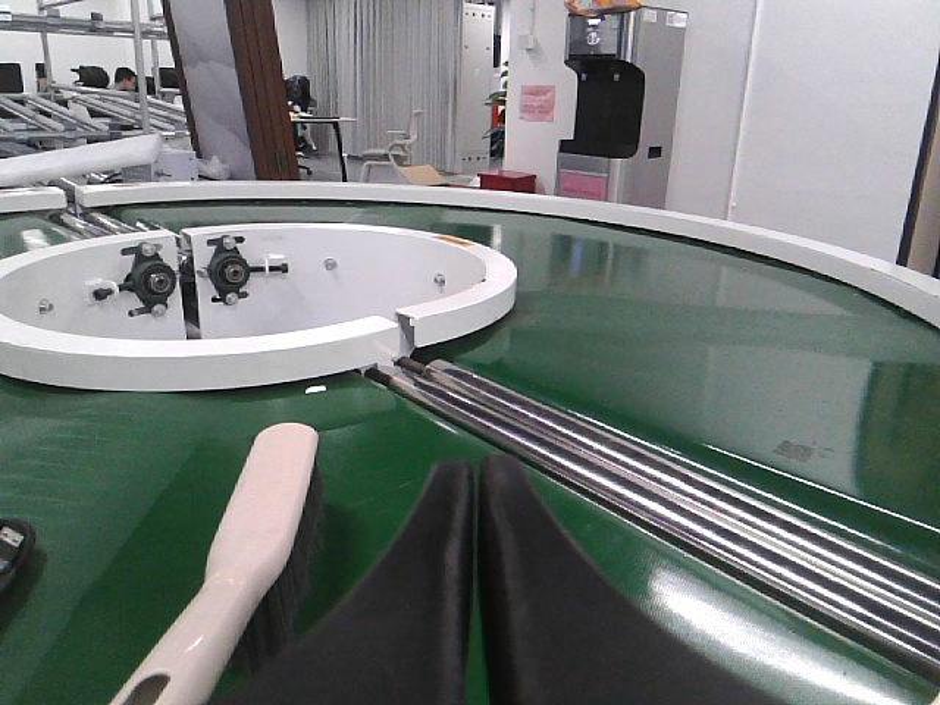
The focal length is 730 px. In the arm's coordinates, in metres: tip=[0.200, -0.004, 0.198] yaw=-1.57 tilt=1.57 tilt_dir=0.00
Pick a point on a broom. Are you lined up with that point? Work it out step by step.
Broom: at (259, 516)
Spot straight below the gripper: below the image
Error right in the image ≈ -0.092 m
Error up in the image ≈ 0.192 m
Image right, in the arm's axes = (cos(yaw), sin(yaw)) = (cos(-1.57), sin(-1.57)) = (0.001, -1.000)
Image up, in the arm's axes = (-sin(yaw), cos(yaw)) = (1.000, 0.001)
Move = error right · image right + error up · image up = -0.092 · (0.001, -1.000) + 0.192 · (1.000, 0.001) = (0.192, 0.092) m
Target = tip + move = (0.200, -0.004) + (0.192, 0.092) = (0.392, 0.088) m
Length of the move = √(0.192² + 0.092²) = 0.213 m
Lined up (within 0.02 m)? 0.213 ≥ 0.02, so no
